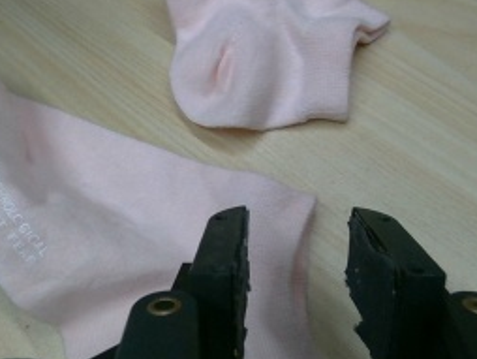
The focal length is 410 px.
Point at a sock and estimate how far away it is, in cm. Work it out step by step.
Position in the image: (265, 42)
Endpoints: (173, 60), (350, 60)
Apparent span = 350 - 173 = 177 px
Actual span ≈ 6.8 cm
Depth = focal length · actual span / apparent span = 410 · 6.8 / 177 = 15.8 cm
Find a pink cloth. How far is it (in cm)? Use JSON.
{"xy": [77, 209], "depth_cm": 13.7}
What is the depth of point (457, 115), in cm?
15.2
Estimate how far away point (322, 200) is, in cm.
14.2
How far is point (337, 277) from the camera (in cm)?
13.1
